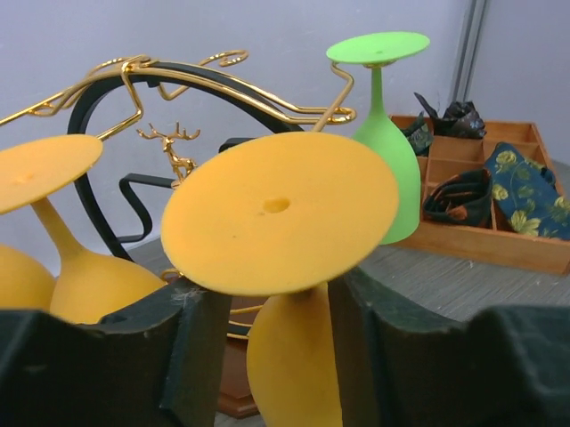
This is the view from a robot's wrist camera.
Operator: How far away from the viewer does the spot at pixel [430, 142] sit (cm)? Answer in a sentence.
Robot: The z-distance from the camera to the spot at pixel [430, 142] is 58.7 cm.
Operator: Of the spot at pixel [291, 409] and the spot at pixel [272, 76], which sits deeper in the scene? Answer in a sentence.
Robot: Between the spot at pixel [291, 409] and the spot at pixel [272, 76], the object deeper in the scene is the spot at pixel [272, 76].
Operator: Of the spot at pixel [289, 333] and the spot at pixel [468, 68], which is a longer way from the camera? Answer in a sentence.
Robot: Of the spot at pixel [289, 333] and the spot at pixel [468, 68], the more distant from the viewpoint is the spot at pixel [468, 68].
